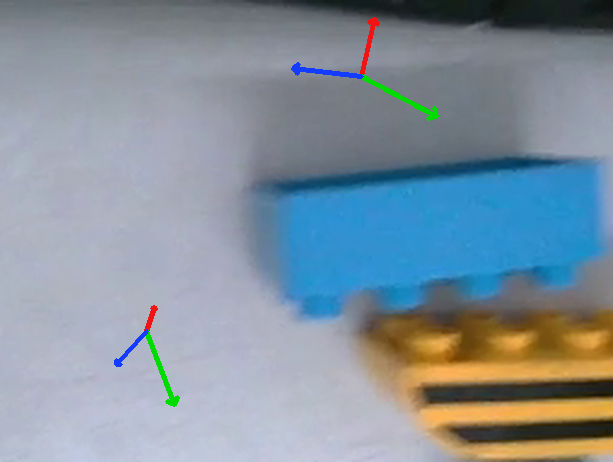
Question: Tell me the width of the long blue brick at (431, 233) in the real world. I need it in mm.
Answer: 22 mm

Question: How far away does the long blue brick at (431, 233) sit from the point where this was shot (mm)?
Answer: 175 mm or so.

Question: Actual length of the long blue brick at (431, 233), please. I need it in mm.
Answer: Roughly 66 mm at its longest.

